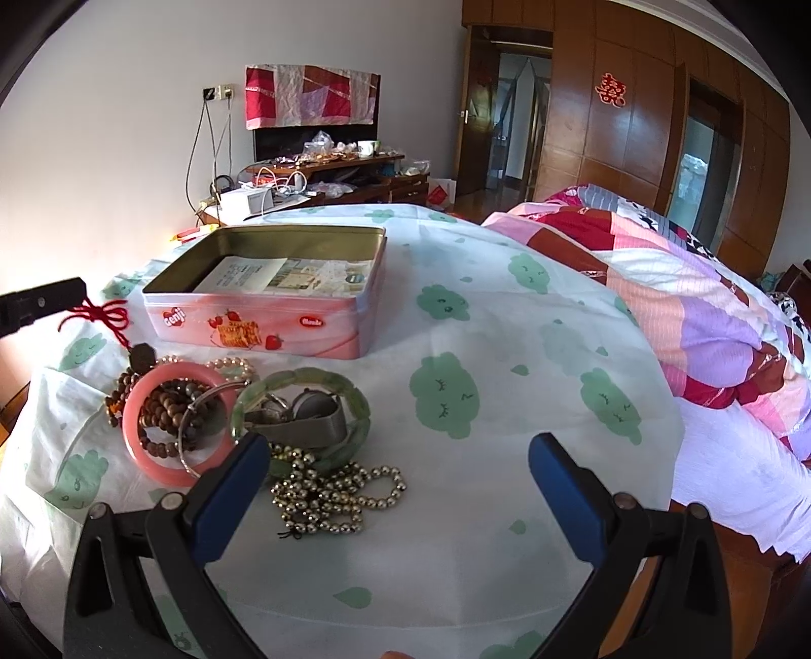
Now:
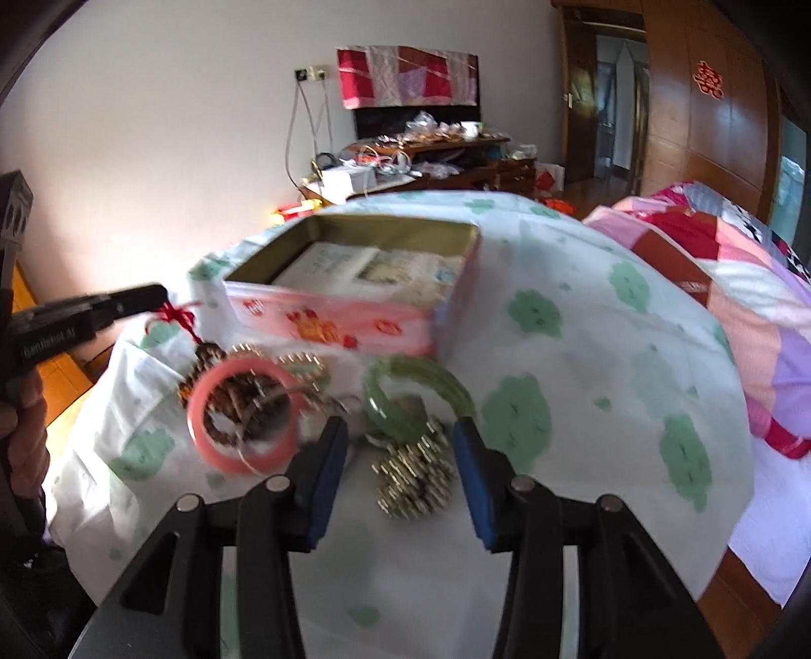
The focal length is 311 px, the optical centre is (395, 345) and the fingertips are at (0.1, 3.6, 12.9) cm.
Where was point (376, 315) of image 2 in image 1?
[299, 310]
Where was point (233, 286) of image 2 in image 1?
[152, 297]
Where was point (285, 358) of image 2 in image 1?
[210, 364]
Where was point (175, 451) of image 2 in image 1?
[110, 471]
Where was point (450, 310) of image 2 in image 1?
[367, 301]
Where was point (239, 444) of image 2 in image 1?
[180, 452]
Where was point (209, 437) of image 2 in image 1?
[146, 450]
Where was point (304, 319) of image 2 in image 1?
[226, 323]
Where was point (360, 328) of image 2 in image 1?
[283, 325]
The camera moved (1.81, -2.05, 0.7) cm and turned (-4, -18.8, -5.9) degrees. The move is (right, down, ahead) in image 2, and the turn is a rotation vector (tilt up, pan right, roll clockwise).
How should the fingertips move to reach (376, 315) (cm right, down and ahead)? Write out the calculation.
Same point in image 1: (299, 310)
Lens distortion: too large to triangulate
Depth ~ 19.0 cm
Right of the camera = (x - centre x) * depth / focal length = (376 - 395) * 19.0 / 311 = -1.2 cm
Down from the camera = (y - centre y) * depth / focal length = (315 - 345) * 19.0 / 311 = -1.8 cm
Offset = (right, down, depth) - fingertips = (-1.2, -1.8, 19.0) - (0.1, 3.6, 12.9) = (-1.3, -5.4, 6.1) cm
Would the fingertips close on that exact spot? no
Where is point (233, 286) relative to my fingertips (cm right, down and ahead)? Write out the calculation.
Same point in image 1: (152, 297)
Lens distortion: too large to triangulate
Depth ~ 22.9 cm
Right of the camera ~ -13.4 cm
Down from the camera ~ -4.9 cm
Offset = (right, down, depth) - fingertips = (-13.4, -4.9, 22.9) - (0.1, 3.6, 12.9) = (-13.5, -8.5, 10.0) cm
Would the fingertips close on that exact spot? no
